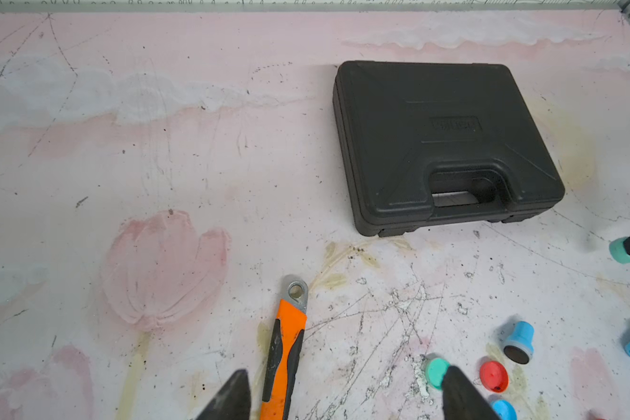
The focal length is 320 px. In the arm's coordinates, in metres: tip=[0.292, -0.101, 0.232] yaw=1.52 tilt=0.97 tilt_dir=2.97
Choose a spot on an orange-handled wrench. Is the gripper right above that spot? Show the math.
Orange-handled wrench: at (282, 372)
Spot straight below the gripper: (305, 388)
Gap right in the picture ≈ -0.022 m
Gap up in the picture ≈ 0.011 m
Picture right, in the arm's axes = (cos(yaw), sin(yaw)) = (cos(1.52), sin(1.52)) = (0.051, 0.999)
Picture up, in the arm's axes = (-sin(yaw), cos(yaw)) = (-0.999, 0.051)
Move = gap right × picture right + gap up × picture up = -0.022 × (0.051, 0.999) + 0.011 × (-0.999, 0.051) = (-0.012, -0.021) m
Goal = tip + move = (0.292, -0.101) + (-0.012, -0.021) = (0.280, -0.122) m
Distance to move = √((-0.012)² + (-0.021)²) = 0.024 m
Lined up (within 0.02 m)? 0.024 ≥ 0.02, so no
